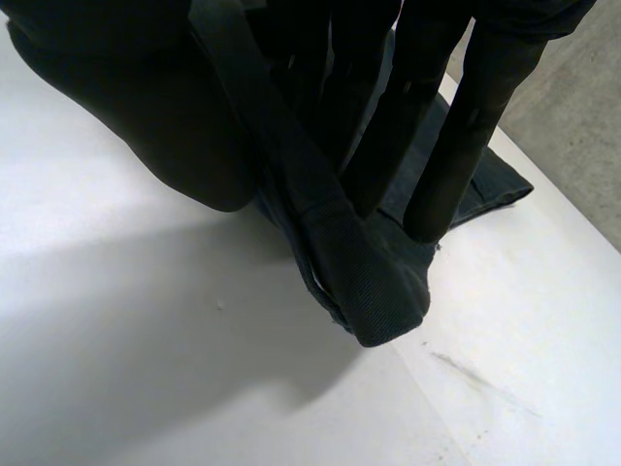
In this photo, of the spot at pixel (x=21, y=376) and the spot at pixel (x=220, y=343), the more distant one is the spot at pixel (x=220, y=343).
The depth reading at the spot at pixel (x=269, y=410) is 13.7 cm.
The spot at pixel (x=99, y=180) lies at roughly 15.9 cm from the camera.
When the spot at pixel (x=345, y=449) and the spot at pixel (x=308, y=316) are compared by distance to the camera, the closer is the spot at pixel (x=345, y=449).
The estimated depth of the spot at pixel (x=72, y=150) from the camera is 16.2 cm.
